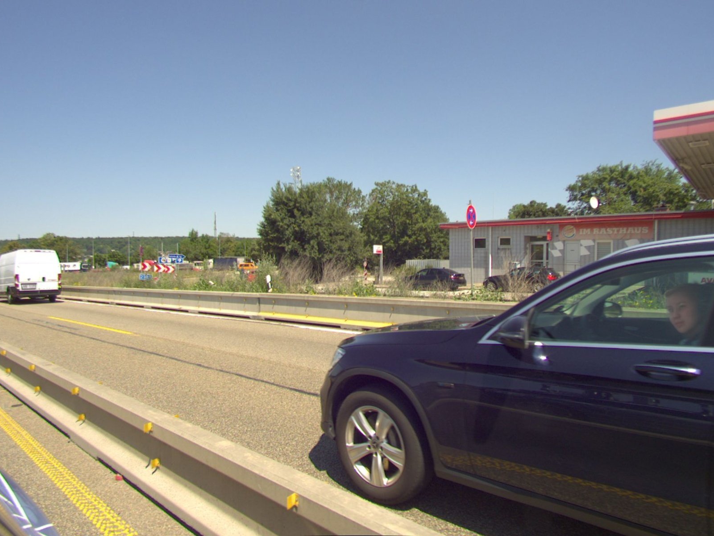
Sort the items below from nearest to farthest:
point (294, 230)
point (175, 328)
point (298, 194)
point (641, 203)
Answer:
1. point (175, 328)
2. point (294, 230)
3. point (298, 194)
4. point (641, 203)

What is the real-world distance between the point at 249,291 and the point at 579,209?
51207 mm

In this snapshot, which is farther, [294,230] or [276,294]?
[294,230]

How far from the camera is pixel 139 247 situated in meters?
27.6

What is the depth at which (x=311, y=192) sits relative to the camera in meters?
40.3

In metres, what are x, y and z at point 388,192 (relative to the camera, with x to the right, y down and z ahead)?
(5.08, -11.73, 71.26)

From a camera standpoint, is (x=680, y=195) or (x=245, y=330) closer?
(x=245, y=330)

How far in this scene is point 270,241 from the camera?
3862cm

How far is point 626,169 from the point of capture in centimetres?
4879

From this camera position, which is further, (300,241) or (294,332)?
(300,241)

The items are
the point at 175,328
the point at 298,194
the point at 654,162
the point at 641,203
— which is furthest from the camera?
the point at 654,162

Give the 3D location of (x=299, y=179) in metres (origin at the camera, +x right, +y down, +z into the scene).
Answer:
(-6.01, -9.01, 46.46)

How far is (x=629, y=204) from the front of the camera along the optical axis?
4611cm

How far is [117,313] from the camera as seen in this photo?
695 inches

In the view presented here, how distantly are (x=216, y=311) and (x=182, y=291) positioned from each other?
3.23 m

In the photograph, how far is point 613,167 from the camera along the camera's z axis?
52740 millimetres

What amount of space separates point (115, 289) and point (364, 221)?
51.0 m

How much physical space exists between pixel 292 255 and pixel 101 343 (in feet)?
98.3

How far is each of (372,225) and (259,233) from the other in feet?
97.7

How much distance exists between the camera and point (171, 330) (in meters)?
12.3

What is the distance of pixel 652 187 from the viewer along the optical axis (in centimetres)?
4506

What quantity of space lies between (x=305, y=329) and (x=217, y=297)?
527 centimetres

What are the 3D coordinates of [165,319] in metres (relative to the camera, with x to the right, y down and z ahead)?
(-6.48, 1.68, 15.13)
